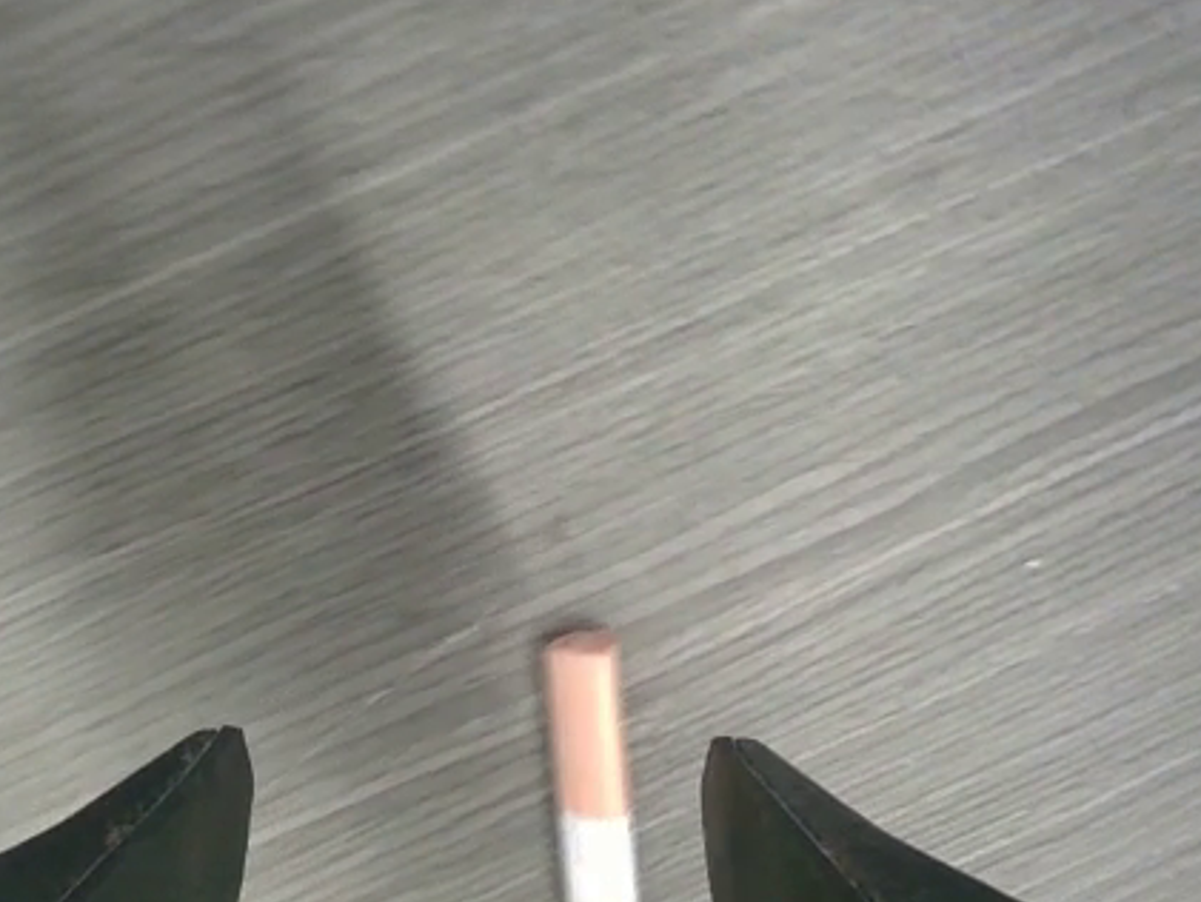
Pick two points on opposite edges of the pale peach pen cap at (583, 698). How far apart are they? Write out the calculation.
Physical size ≈ 3.3 cm
Edge pixels: (578, 632), (593, 817)
Size in pixels = √((593 - 578)² + (817 - 632)²) = 186 px
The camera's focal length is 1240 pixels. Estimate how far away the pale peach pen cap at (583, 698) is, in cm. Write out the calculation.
Depth = focal length × physical size / size in pixels = 1240 × 3.3 / 186 = 22.0 cm
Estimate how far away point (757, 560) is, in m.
0.210
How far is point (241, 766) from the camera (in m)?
0.149
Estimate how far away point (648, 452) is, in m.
0.201
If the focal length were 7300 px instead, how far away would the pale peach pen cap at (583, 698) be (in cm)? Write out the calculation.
Depth = focal length × physical size / size in pixels = 7300 × 3.3 / 186 = 129.5 cm
